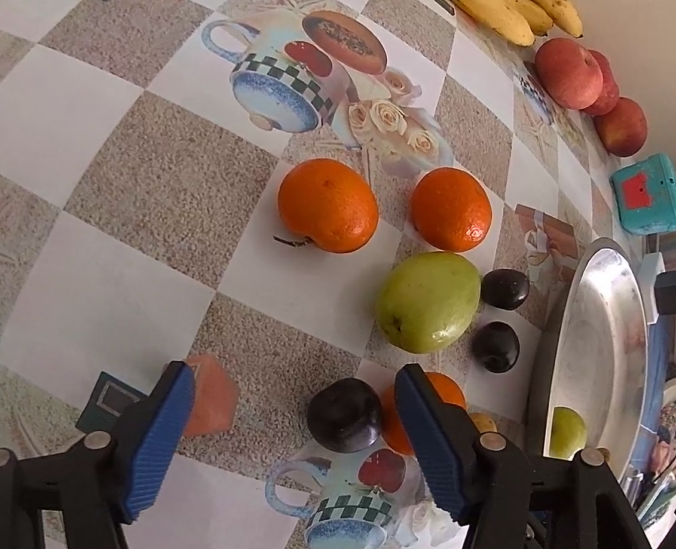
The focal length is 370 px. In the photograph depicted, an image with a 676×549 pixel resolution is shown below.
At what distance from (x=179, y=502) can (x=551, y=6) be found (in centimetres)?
47.4

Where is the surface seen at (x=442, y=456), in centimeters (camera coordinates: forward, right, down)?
(8.1, 2.7, 4.5)

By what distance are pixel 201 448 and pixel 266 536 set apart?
0.162ft

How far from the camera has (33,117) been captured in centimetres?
9.9

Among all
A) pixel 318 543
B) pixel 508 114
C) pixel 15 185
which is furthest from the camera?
pixel 508 114

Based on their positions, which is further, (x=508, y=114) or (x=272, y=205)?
(x=508, y=114)

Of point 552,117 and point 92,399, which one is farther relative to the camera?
point 552,117

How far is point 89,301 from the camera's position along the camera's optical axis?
10.6 centimetres

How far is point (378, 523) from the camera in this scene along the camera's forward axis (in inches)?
5.71

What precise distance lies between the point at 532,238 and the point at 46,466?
0.270m

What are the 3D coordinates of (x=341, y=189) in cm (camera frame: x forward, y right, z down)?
(12.0, 0.2, -2.8)

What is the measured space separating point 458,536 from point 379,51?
287 millimetres

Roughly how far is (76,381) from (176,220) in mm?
70

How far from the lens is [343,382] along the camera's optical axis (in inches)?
5.14

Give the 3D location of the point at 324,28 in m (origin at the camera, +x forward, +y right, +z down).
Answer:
(0.171, -0.004, -0.136)

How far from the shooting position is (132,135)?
0.392 feet

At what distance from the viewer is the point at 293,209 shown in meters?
0.122

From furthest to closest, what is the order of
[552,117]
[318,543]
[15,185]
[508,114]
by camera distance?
[552,117], [508,114], [318,543], [15,185]

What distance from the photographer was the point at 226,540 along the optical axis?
11.3 centimetres

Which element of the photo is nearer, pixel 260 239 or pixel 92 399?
pixel 92 399

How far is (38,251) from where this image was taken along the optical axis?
0.098 m

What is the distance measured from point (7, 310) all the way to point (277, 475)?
0.393 feet

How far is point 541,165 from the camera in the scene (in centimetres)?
24.7
